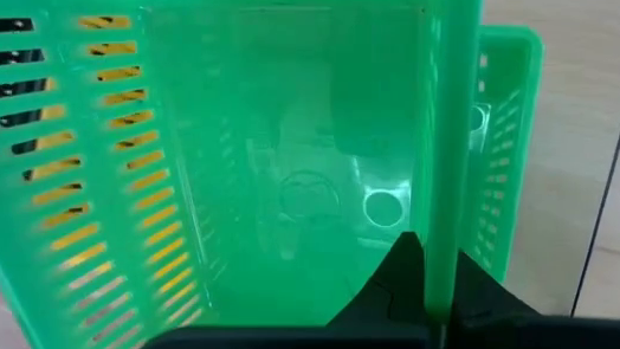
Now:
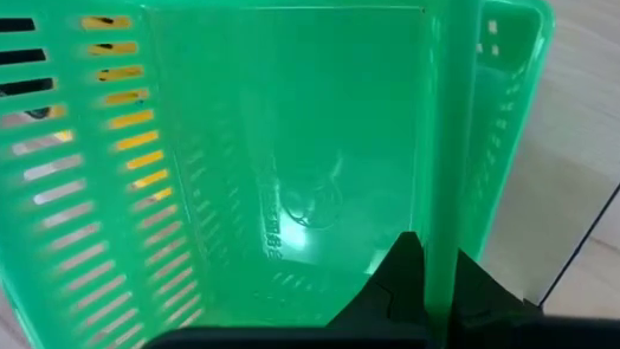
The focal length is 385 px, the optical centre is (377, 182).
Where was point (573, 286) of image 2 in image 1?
[592, 298]
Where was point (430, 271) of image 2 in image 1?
on the gripper
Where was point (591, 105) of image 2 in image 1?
[558, 126]
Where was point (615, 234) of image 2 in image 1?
[615, 237]
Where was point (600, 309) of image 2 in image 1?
out of view
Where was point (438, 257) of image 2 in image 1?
on the gripper
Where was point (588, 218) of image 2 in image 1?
[586, 227]
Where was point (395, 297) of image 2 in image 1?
on the gripper
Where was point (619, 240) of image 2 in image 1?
out of view
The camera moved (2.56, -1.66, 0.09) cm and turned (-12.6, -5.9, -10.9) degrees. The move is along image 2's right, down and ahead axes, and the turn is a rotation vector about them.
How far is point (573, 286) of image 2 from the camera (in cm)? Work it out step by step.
Match in image 1: (592, 298)
Lens distortion: small
Corrected for the turn = (592, 298) rotated by (12.6, 5.9, 10.9) degrees = (615, 257)
Disparity in x = 615 - 573 = 42 px
Pixels from centre = 615 - 377 = 238 px
Depth = (focal length × move right - pixels from centre × move ahead) / disparity = (385 × 2.56 - 238 × 0.09) / 42 = (985.6 - 21.42) / 42 = 964.18 / 42 = 23.0 cm
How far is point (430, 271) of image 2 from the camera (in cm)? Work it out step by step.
Match in image 1: it moves with the camera, so can't triangulate
Depth ≈ 7.0 cm
